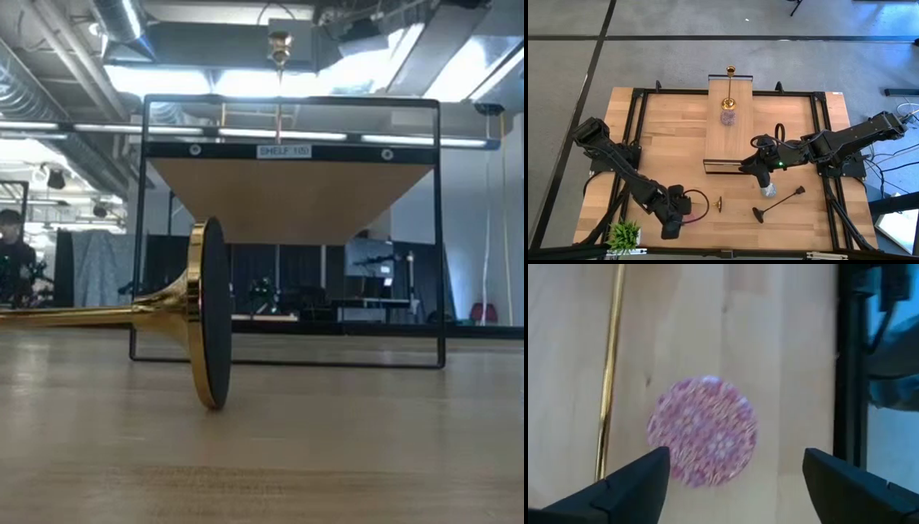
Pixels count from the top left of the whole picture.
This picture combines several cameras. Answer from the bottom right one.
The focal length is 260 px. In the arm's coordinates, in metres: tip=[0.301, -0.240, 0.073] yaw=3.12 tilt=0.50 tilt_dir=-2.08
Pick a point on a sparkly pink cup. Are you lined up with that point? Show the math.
Sparkly pink cup: at (702, 430)
Going straight down, the gripper lands at: (714, 453)
Gap right in the picture ≈ -0.006 m
Gap up in the picture ≈ 0.013 m
Picture right, in the arm's axes = (cos(yaw), sin(yaw)) = (cos(3.12), sin(3.12)) = (-1.000, 0.022)
Picture up, in the arm's axes = (-sin(yaw), cos(yaw)) = (-0.022, -1.000)
Move = gap right * picture right + gap up * picture up = -0.006 * (-1.000, 0.022) + 0.013 * (-0.022, -1.000) = (0.006, -0.013) m
Goal = tip + move = (0.301, -0.240) + (0.006, -0.013) = (0.307, -0.253) m
Length of the move = sqrt(0.006^2 + (-0.013)^2) = 0.014 m
Lined up (within 0.02 m)? 0.014 < 0.02, so yes
